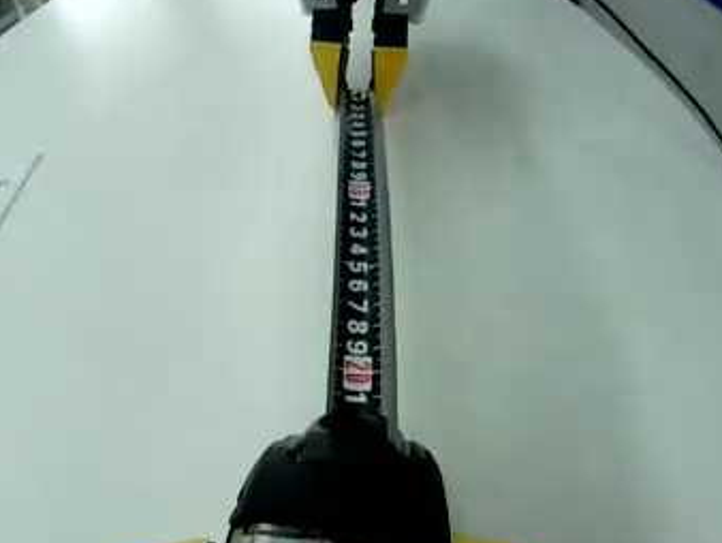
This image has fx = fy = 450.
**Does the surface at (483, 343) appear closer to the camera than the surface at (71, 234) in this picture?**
yes

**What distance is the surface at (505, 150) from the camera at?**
268 millimeters

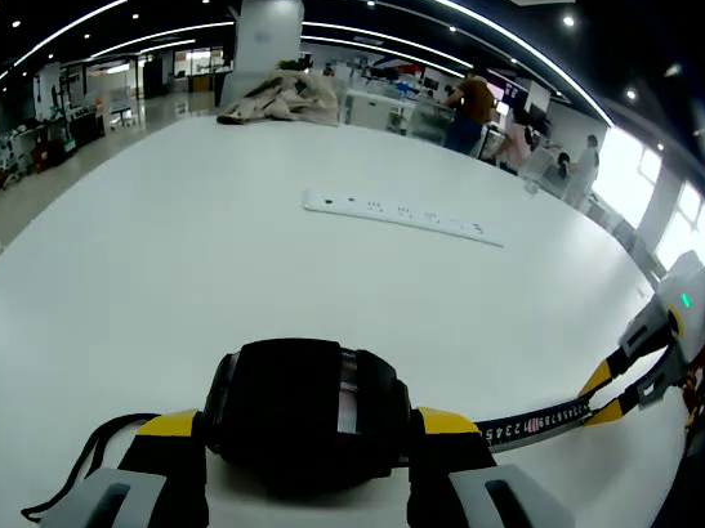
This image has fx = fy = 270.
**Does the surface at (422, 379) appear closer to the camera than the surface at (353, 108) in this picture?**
yes

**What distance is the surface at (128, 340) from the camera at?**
143 millimeters

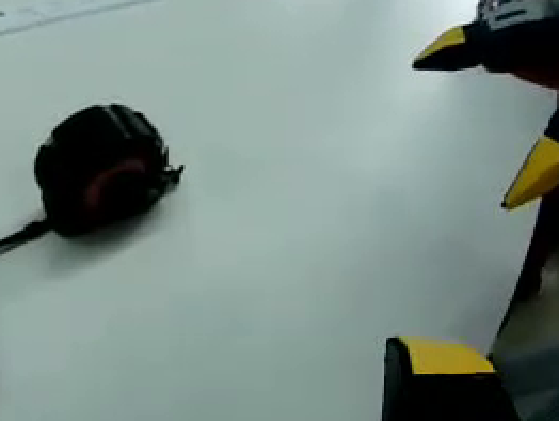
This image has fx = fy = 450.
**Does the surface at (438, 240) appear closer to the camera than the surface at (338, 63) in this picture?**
yes

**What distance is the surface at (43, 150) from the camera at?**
253 millimeters

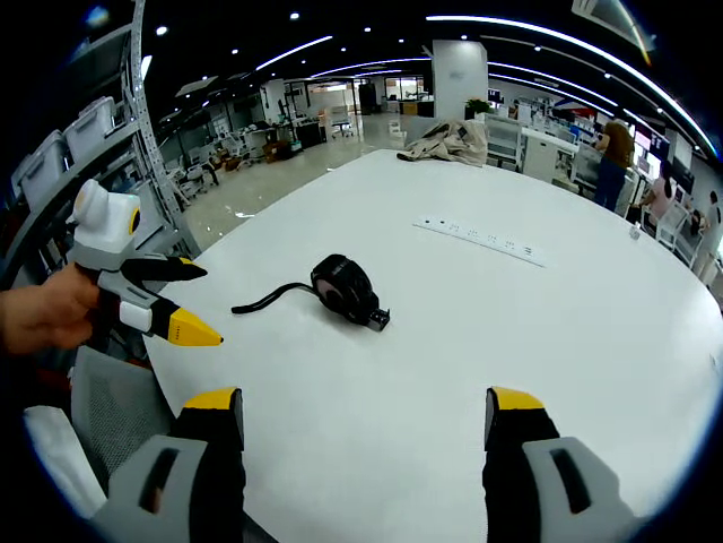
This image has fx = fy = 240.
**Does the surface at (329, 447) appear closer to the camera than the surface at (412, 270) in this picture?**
yes

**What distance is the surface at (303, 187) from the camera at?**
756 millimeters

